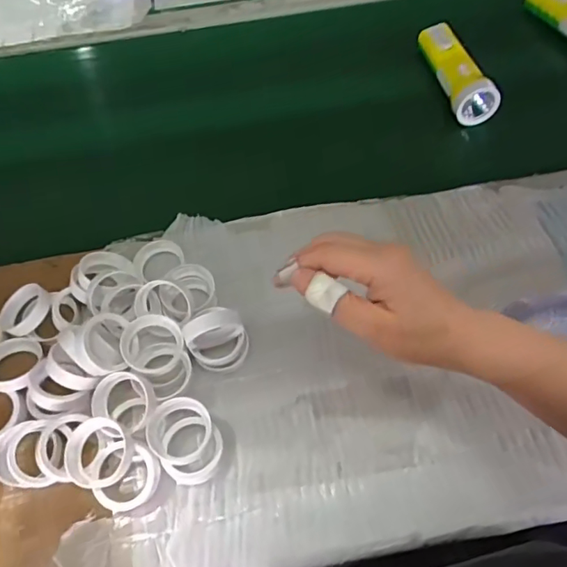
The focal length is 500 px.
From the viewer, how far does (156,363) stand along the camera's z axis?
458 mm

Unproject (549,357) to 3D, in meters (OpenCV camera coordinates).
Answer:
(0.173, 0.048, 0.322)

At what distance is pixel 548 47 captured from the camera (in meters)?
0.739

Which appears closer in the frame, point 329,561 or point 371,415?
point 329,561

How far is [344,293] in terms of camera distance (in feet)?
1.061

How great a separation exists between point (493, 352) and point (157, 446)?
10.73 inches

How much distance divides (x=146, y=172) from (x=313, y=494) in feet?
2.760

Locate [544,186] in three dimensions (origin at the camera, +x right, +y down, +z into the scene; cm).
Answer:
(29.5, -11.0, 56.2)

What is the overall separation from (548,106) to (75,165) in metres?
0.892

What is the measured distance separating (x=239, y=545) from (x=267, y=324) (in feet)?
0.630

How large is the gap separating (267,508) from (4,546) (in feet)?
0.703

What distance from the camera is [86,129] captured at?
1021 mm

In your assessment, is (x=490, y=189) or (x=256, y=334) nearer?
(x=256, y=334)

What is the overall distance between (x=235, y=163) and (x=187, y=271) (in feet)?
1.916

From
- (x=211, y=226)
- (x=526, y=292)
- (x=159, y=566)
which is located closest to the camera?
(x=159, y=566)

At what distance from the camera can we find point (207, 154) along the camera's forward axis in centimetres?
103.3

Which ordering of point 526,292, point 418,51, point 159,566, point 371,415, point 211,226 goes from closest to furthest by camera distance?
point 159,566
point 371,415
point 526,292
point 211,226
point 418,51

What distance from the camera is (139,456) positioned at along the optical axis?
0.405 metres

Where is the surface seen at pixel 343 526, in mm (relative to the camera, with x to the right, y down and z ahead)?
(48, 192, 394)

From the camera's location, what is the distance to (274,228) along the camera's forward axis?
539mm

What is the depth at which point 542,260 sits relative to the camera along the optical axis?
506 mm

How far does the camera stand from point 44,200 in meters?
1.046

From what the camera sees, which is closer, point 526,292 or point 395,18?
point 526,292
